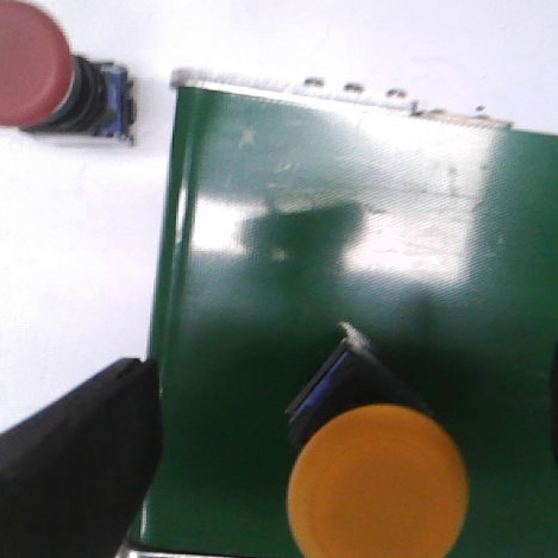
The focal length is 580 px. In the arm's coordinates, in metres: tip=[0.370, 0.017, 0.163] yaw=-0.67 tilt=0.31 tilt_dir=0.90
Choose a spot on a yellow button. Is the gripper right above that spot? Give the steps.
Yellow button: pixel (378, 481)
Going straight down, the gripper lands at: (352, 428)
Offset right in the image ≈ 0.006 m
Offset up in the image ≈ -0.009 m
Image right, in the arm's axes = (cos(yaw), sin(yaw)) = (cos(-0.67), sin(-0.67)) = (0.784, -0.621)
Image up, in the arm's axes = (-sin(yaw), cos(yaw)) = (0.621, 0.784)
Move = offset right * image right + offset up * image up = 0.006 * (0.784, -0.621) + (-0.009) * (0.621, 0.784) = (-0.001, -0.011) m
New position = tip + move = (0.370, 0.017) + (-0.001, -0.011) = (0.369, 0.006) m
Distance to move = sqrt((-0.001)^2 + (-0.011)^2) = 0.011 m
Lined up (within 0.02 m)? 0.011 < 0.02, so yes
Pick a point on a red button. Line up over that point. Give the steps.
Red button: pixel (22, 52)
Going straight down, the gripper lands at: (352, 428)
Offset right in the image ≈ -0.102 m
Offset up in the image ≈ 0.089 m
Image right, in the arm's axes = (cos(yaw), sin(yaw)) = (cos(-0.67), sin(-0.67)) = (0.784, -0.621)
Image up, in the arm's axes = (-sin(yaw), cos(yaw)) = (0.621, 0.784)
Move = offset right * image right + offset up * image up = -0.102 * (0.784, -0.621) + 0.089 * (0.621, 0.784) = (-0.025, 0.133) m
New position = tip + move = (0.370, 0.017) + (-0.025, 0.133) = (0.345, 0.150) m
Distance to move = sqrt((-0.025)^2 + 0.133^2) = 0.135 m
Lined up to begin with (within 0.02 m)? 0.135 >= 0.02, so no
